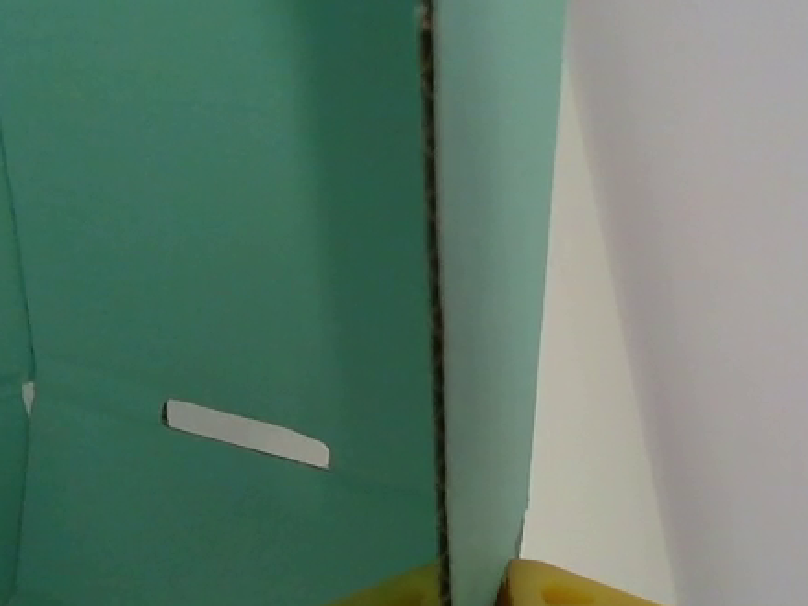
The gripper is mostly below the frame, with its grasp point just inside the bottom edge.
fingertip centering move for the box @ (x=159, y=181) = left by 6 centimeters; up by 4 centimeters
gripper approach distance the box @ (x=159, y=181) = 7 centimeters
